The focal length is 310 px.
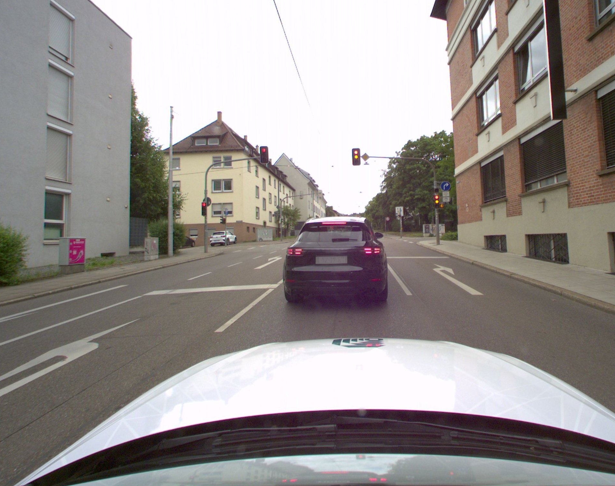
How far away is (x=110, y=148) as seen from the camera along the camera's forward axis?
1823 cm

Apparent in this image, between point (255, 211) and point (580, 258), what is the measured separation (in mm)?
38677

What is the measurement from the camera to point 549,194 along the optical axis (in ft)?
30.1

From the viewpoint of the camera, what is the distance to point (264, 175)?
47.8 meters

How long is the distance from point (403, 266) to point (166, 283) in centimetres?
740

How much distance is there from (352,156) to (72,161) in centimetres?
1386

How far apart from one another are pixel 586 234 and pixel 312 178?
231 ft

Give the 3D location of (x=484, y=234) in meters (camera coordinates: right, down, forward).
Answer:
(8.94, -0.40, 14.57)

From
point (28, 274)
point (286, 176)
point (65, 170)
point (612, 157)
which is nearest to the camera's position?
point (612, 157)

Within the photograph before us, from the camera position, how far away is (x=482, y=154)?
1421 centimetres

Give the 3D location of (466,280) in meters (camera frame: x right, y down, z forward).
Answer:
(4.15, 0.97, 7.67)

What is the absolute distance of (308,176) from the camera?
232 feet

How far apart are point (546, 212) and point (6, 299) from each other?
15.4 meters

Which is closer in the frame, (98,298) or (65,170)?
(98,298)

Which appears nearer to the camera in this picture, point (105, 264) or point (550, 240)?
point (550, 240)

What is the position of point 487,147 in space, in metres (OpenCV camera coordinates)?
(8.64, -4.49, 13.53)

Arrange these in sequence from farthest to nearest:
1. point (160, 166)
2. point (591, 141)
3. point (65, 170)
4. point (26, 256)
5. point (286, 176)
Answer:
point (286, 176), point (160, 166), point (65, 170), point (26, 256), point (591, 141)

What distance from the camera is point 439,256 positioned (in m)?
13.3

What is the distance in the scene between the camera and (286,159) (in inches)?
2745

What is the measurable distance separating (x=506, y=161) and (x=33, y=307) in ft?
51.3

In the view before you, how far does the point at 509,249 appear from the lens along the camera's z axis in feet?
39.6

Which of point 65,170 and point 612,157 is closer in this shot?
point 612,157

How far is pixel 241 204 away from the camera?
39001 millimetres
